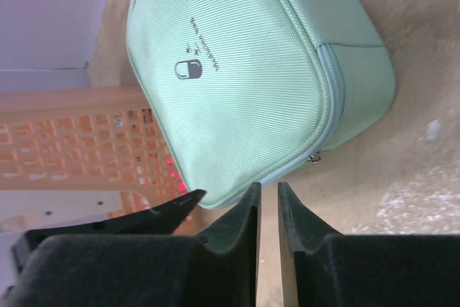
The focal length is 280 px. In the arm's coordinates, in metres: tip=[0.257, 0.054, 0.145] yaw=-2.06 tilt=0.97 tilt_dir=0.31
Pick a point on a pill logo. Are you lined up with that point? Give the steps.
Pill logo: at (188, 70)
Spot straight below the gripper: (383, 145)
Gap right in the picture ~ -0.155 m
Gap up in the picture ~ 0.063 m
Picture right, in the arm's axes = (cos(yaw), sin(yaw)) = (cos(-2.06), sin(-2.06)) = (-0.470, -0.883)
Picture up, in the arm's axes = (-sin(yaw), cos(yaw)) = (0.883, -0.470)
Move = gap right * picture right + gap up * picture up = -0.155 * (-0.470, -0.883) + 0.063 * (0.883, -0.470) = (0.128, 0.107) m
New position = tip + move = (0.257, 0.054) + (0.128, 0.107) = (0.385, 0.161) m
Distance to move = sqrt(0.128**2 + 0.107**2) = 0.167 m
Lined up (within 0.02 m)? 0.167 >= 0.02, so no
